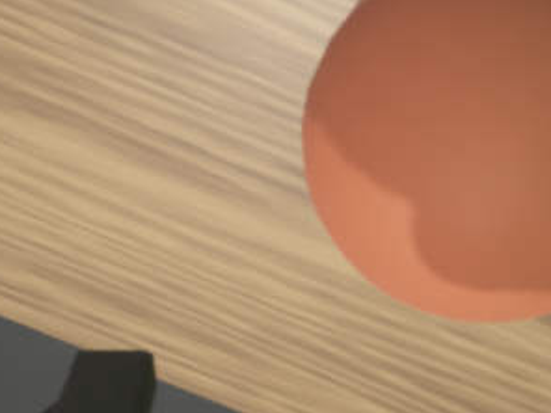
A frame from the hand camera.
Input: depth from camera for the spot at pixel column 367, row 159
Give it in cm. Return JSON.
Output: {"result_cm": 12.5}
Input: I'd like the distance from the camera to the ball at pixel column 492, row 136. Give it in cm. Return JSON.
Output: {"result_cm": 11.5}
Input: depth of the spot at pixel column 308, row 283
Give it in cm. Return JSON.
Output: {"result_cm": 21.6}
